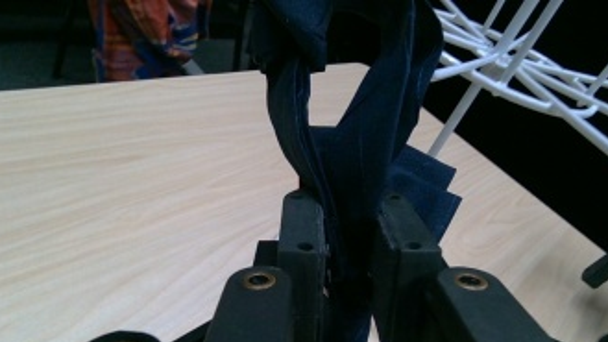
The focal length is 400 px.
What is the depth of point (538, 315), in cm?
39.2
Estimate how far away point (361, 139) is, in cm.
10.0
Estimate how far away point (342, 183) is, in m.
0.10
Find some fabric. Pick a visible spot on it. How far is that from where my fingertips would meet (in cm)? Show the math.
Where the fingertips would meet: at (350, 229), depth ≈ 11.2 cm
Fabric: at (148, 32), depth ≈ 89.0 cm
Forward = object depth - fingertip depth = 89.0 - 11.2 = 77.8 cm
Right of the fingertips ≈ -38.0 cm
Down from the fingertips ≈ -42.6 cm
Straight-line distance = √(forward² + right² + down²) = √(77.8² + (-38.0)² + (-42.6)²) = 96.5 cm
